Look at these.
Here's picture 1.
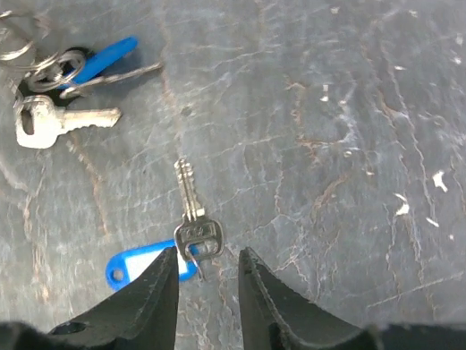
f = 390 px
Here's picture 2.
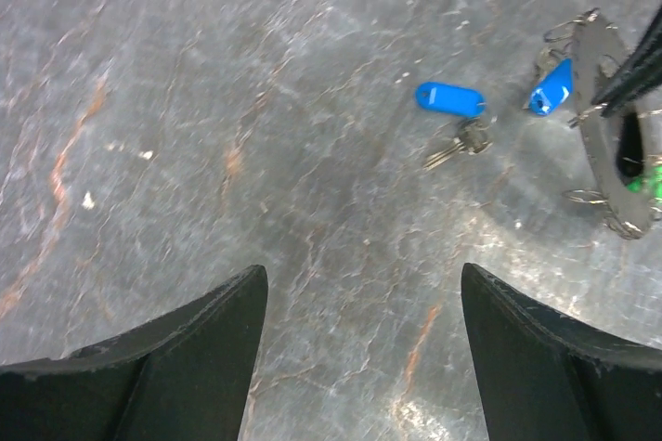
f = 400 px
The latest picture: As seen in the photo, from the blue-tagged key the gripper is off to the left.
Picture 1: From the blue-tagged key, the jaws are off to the right as seen in the photo.
